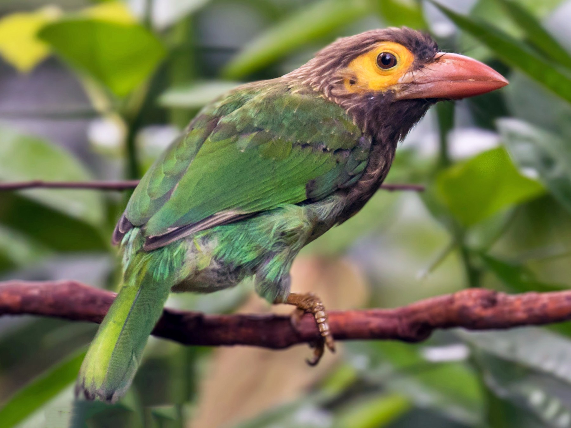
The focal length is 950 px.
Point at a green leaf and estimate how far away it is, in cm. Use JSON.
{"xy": [106, 51], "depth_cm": 56.5}
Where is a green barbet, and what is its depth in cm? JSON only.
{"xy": [268, 182], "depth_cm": 41.7}
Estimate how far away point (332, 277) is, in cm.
67.8
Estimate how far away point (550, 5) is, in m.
0.581
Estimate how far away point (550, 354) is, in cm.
51.7
